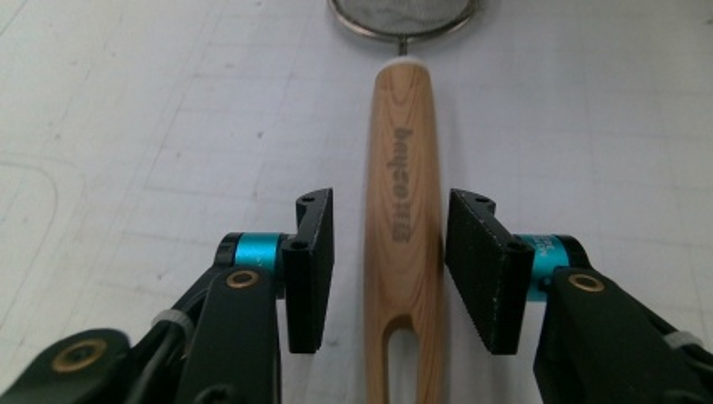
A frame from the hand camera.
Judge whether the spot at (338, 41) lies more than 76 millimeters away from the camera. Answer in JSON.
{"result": true}
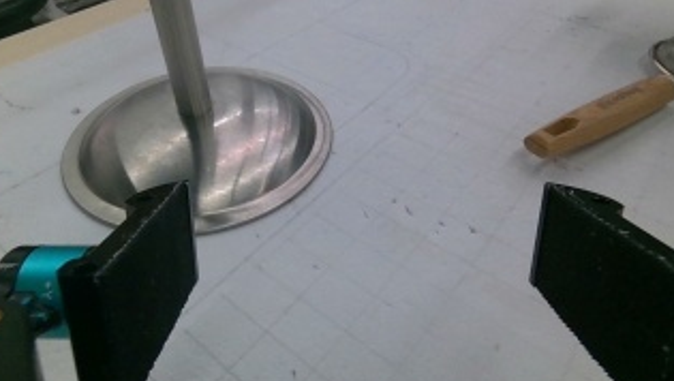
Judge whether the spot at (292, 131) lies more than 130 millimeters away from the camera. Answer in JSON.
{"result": true}
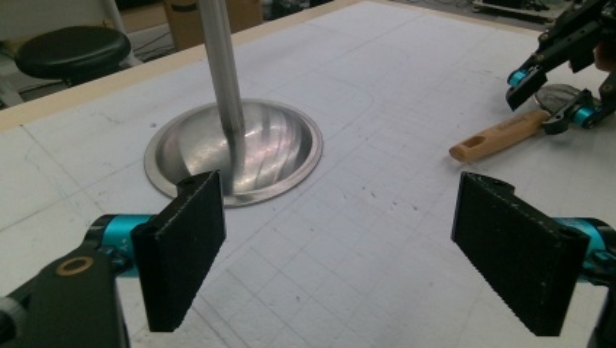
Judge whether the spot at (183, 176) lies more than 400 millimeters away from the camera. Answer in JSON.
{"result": false}
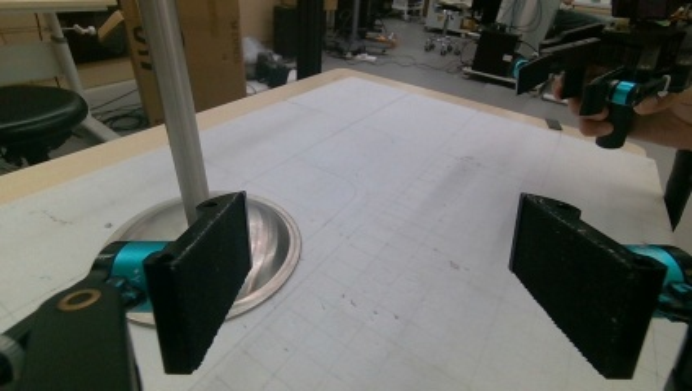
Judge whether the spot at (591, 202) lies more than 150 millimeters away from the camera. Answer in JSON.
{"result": true}
